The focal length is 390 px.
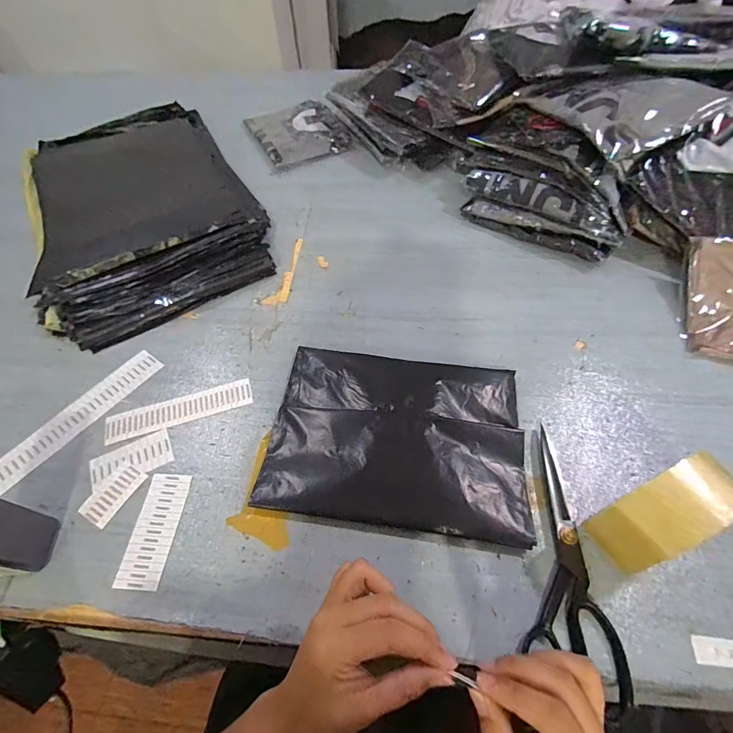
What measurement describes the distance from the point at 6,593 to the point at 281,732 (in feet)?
1.042

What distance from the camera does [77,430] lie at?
0.473m

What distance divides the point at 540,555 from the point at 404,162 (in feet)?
2.235

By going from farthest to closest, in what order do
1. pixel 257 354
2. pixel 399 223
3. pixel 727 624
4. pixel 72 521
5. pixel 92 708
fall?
pixel 92 708 > pixel 399 223 > pixel 257 354 > pixel 72 521 > pixel 727 624

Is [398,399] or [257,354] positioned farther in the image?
[257,354]

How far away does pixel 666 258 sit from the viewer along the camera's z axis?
584mm

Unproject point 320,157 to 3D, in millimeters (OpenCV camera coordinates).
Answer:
(-92, -414, 779)

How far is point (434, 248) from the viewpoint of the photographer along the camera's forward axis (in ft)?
2.062

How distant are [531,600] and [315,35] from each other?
2382mm

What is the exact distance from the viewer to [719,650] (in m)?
0.330

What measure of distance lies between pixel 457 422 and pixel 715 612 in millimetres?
270

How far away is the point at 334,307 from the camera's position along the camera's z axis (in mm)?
566

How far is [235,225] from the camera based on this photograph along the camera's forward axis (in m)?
0.592

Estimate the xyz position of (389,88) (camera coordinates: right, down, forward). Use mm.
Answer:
(41, -503, 712)

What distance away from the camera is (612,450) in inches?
16.92

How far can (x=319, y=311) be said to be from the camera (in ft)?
1.840

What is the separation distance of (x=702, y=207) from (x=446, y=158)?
0.406 meters

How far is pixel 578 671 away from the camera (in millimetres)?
239

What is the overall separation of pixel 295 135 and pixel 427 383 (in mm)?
629

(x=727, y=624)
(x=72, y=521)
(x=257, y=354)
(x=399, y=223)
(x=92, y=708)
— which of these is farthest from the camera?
(x=92, y=708)

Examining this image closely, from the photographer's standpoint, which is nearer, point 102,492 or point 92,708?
point 102,492

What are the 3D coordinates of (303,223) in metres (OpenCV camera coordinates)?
(-0.107, -0.244, 0.673)

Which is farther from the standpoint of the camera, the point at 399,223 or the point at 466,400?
the point at 399,223
